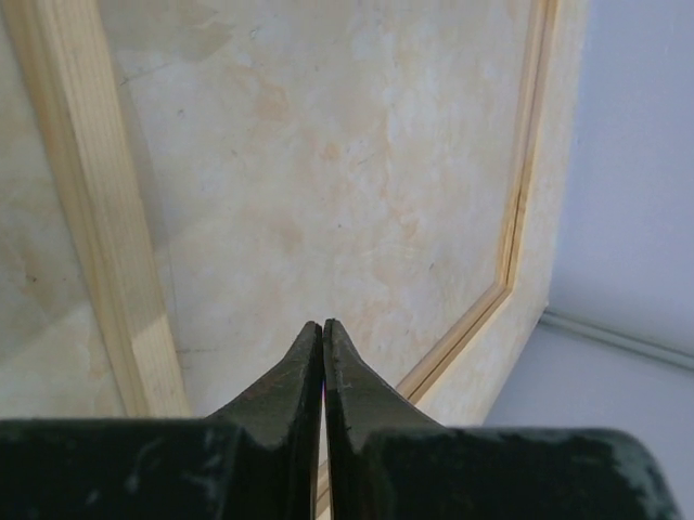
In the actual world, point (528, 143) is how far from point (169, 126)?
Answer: 40.1 centimeters
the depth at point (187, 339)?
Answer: 19.5 centimeters
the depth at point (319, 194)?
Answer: 24.2 centimeters
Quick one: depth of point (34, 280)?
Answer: 14.0 centimeters
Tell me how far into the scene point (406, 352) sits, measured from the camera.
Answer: 38.4 centimeters
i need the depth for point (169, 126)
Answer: 16.4 centimeters
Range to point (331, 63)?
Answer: 22.4 centimeters
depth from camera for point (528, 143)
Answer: 47.4 centimeters
